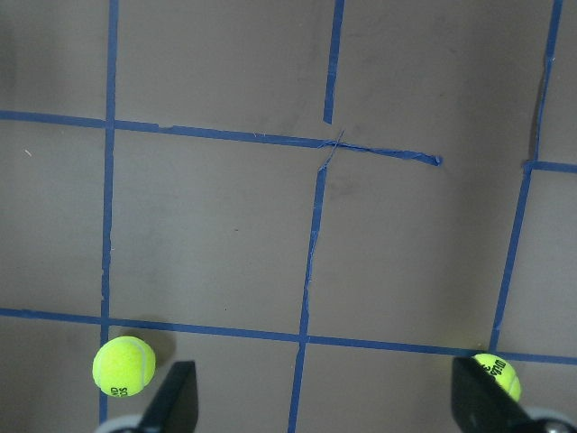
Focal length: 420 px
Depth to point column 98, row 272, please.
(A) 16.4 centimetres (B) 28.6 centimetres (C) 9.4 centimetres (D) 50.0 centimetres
D

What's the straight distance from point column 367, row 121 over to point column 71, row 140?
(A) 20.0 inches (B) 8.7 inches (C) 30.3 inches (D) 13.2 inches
D

